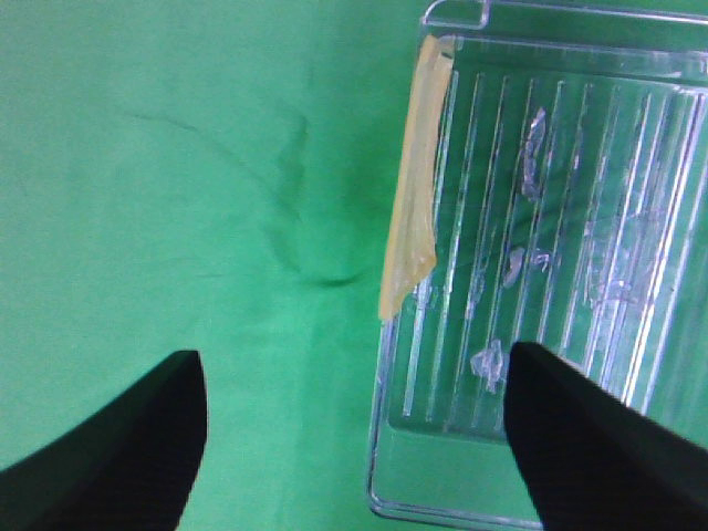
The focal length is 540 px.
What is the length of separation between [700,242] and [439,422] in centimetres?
14.1

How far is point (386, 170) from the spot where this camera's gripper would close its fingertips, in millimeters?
136

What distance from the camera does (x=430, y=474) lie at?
275mm

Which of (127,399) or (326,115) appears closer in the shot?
(127,399)

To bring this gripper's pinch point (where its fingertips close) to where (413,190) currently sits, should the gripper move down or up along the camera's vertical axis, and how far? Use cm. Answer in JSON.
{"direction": "up", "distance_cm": 5.1}

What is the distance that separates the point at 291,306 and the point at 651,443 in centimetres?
19.4

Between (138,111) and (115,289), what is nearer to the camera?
(138,111)

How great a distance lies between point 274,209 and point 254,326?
59mm

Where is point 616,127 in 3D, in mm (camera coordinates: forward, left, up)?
(228, -110, 47)

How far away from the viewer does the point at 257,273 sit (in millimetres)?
256

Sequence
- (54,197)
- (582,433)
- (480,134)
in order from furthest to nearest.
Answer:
(54,197)
(480,134)
(582,433)

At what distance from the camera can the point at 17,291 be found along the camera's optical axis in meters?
0.269

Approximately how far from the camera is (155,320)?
0.267 metres

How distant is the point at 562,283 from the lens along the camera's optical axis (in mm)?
245

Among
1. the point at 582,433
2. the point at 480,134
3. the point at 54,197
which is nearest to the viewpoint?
the point at 582,433

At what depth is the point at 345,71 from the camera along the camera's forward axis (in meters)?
0.232

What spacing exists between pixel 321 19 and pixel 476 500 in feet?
0.787

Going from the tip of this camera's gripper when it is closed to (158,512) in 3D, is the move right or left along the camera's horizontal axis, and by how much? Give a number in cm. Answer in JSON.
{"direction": "left", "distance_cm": 3.3}

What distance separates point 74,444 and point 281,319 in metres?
0.180

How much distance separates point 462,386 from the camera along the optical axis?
260mm

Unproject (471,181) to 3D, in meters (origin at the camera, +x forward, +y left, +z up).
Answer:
(0.238, -0.052, 0.026)

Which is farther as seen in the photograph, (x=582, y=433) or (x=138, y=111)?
(x=138, y=111)

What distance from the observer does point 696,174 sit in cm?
23.0

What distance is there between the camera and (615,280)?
0.243 metres

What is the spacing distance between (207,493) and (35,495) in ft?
0.808

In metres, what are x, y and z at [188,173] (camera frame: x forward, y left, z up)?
(0.248, 0.074, 0.031)

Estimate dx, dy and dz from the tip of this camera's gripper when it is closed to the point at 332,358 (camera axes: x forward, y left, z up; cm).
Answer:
(14.3, 0.9, -2.5)
